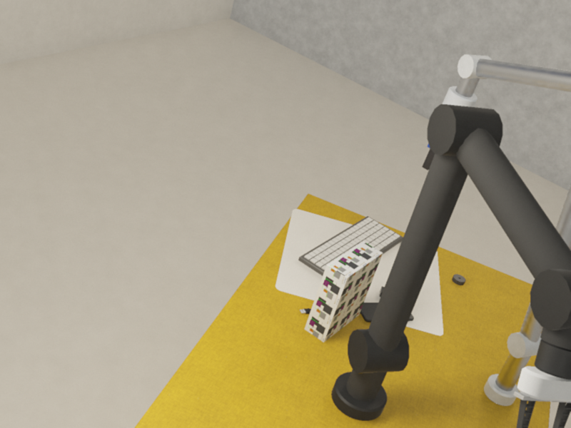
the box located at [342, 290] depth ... 5.9 feet
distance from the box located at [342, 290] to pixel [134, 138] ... 8.8 feet
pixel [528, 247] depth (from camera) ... 4.1 feet
